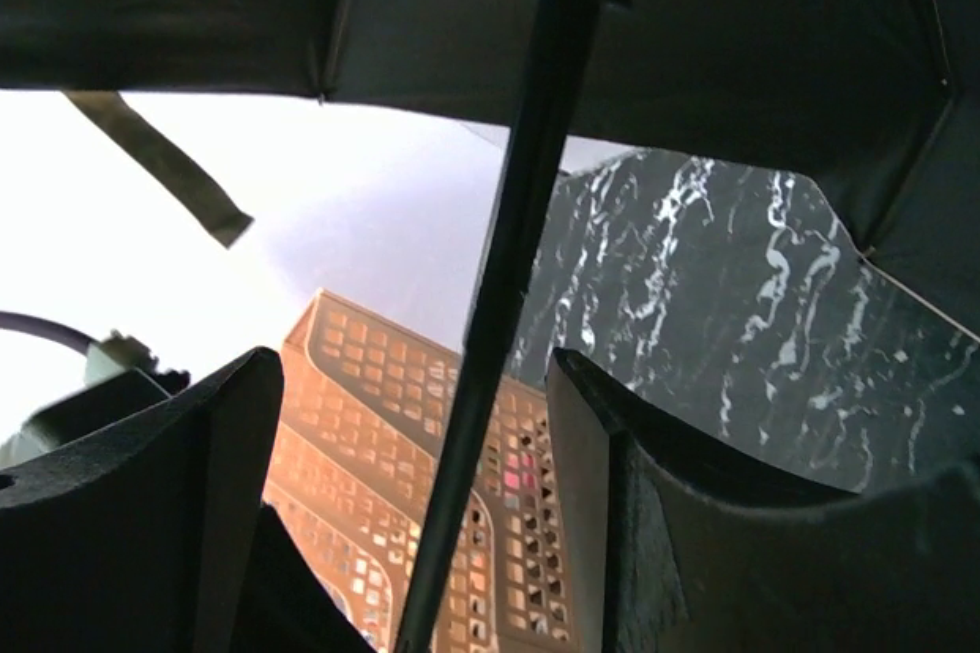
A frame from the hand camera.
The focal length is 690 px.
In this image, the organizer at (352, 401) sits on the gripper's left.
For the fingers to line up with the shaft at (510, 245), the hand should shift 0.020 m to the right.
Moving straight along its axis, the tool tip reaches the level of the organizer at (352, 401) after 0.204 m.
